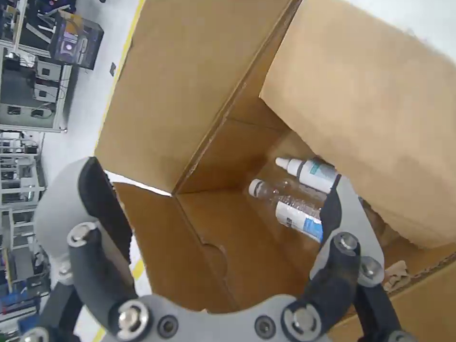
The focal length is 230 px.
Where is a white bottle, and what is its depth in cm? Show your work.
Pixel: (315, 174)
Endpoints: (300, 182), (309, 159)
Size in pixels = sqrt((309 - 300)^2 + (182 - 159)^2) = 25 px
Actual size ≈ 3.6 cm
Distance = focal length * actual size / size in pixels = 230 * 3.6 / 25 = 33.1 cm
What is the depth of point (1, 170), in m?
4.103
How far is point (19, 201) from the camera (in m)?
4.051
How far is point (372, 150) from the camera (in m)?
0.194
